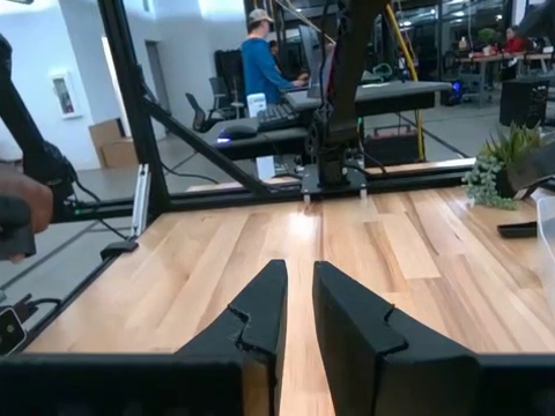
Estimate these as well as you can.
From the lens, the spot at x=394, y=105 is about 1.14 m away.
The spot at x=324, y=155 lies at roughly 0.71 m from the camera.
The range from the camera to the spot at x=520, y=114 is 3.86 m.
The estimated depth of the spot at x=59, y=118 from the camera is 4.47 m.
